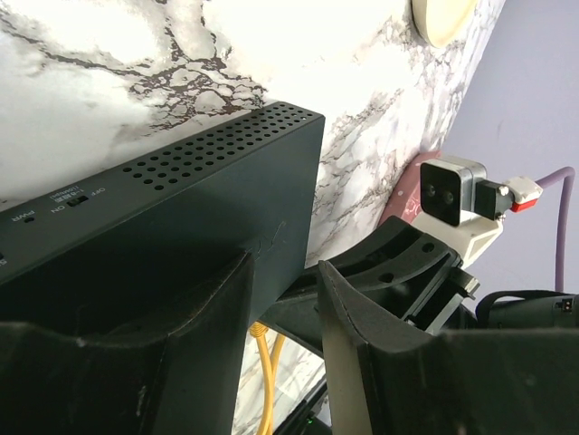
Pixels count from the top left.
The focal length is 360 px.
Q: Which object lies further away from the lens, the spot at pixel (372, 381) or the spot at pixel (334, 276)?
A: spot at pixel (334, 276)
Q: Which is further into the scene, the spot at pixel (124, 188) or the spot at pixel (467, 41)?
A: spot at pixel (467, 41)
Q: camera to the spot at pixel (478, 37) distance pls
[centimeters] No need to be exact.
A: 49
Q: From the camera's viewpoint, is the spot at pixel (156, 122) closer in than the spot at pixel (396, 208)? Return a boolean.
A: True
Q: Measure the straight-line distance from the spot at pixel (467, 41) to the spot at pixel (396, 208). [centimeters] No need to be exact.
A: 23
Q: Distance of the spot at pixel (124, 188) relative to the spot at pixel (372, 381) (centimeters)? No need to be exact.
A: 8
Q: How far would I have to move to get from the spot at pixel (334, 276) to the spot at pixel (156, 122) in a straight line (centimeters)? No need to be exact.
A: 8
